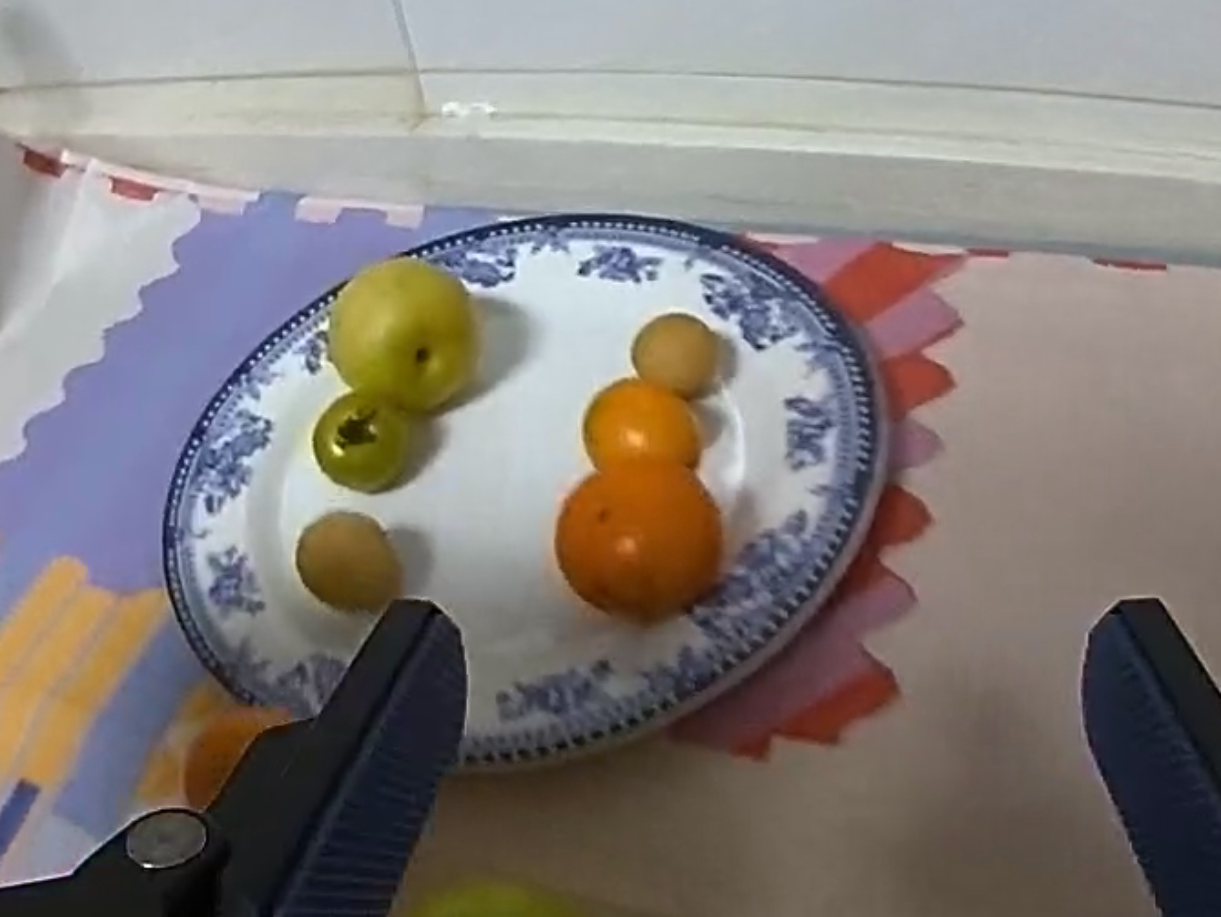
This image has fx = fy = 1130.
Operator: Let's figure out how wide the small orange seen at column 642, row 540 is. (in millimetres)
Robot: Roughly 41 millimetres.
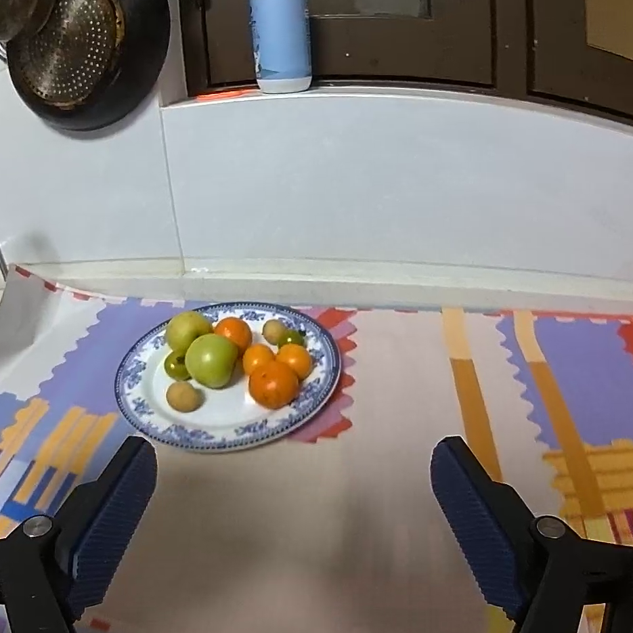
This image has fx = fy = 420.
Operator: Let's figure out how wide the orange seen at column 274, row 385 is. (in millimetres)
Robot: Roughly 40 millimetres.
